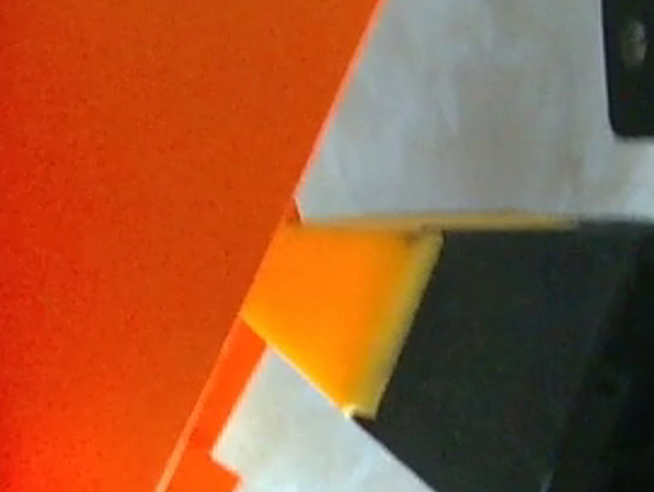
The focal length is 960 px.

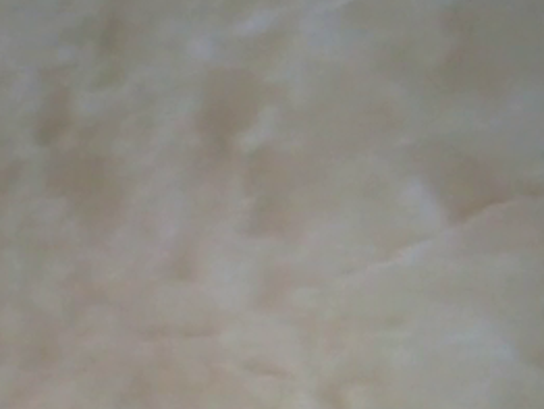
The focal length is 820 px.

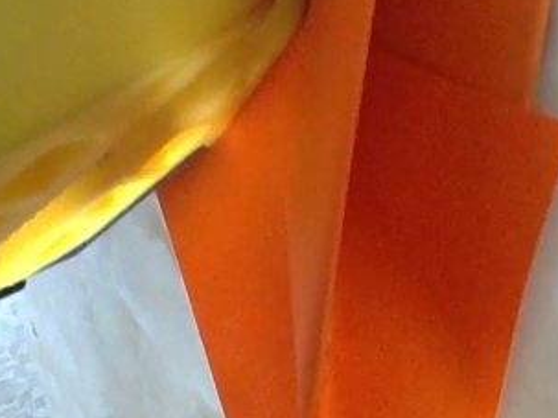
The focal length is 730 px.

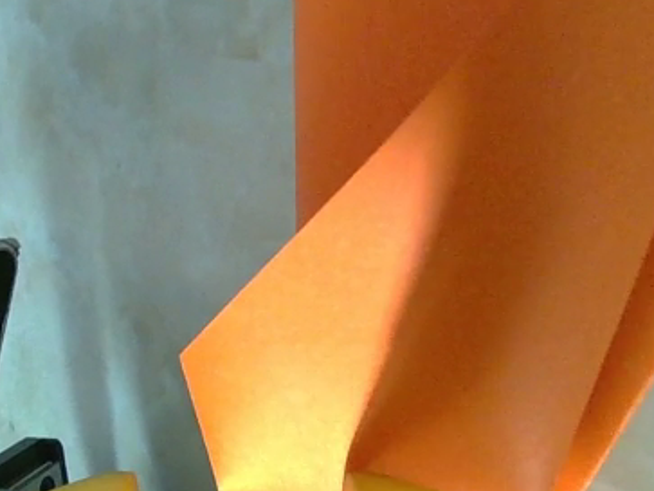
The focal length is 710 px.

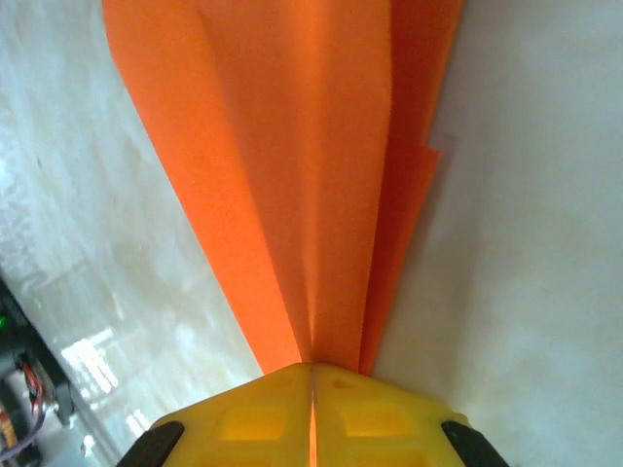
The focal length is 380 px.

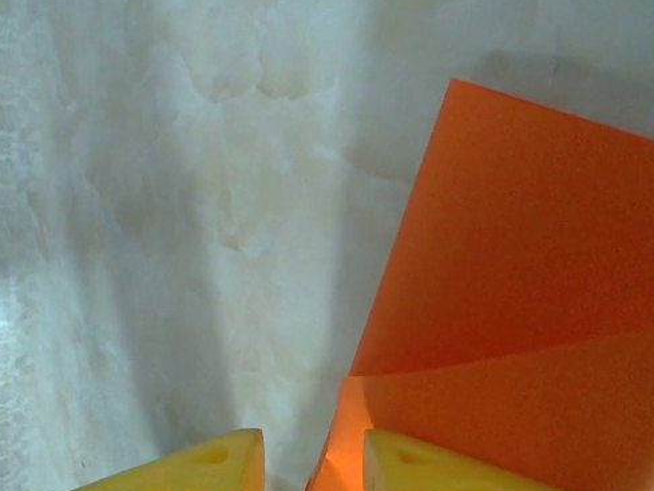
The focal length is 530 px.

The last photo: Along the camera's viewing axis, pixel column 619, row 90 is 3.1 inches out.
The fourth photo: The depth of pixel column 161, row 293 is 6.5 inches.
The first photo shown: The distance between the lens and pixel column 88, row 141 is 4.8 inches.
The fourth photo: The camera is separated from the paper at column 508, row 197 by 3.4 inches.
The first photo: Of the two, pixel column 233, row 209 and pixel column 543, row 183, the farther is pixel column 543, row 183.
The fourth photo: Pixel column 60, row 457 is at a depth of 7.2 inches.
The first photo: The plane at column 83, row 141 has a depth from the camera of 4.8 inches.
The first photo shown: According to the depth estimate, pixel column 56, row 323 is 5.0 inches from the camera.
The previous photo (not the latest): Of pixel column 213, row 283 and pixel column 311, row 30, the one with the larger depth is pixel column 213, row 283.
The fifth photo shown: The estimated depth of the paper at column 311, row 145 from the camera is 2.6 inches.
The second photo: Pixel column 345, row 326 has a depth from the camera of 11.7 inches.
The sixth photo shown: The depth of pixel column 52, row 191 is 10.5 inches.
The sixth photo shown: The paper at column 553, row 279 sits 3.1 inches from the camera.
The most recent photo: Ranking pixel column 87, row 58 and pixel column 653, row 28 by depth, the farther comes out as pixel column 87, row 58.
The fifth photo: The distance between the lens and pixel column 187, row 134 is 3.5 inches.
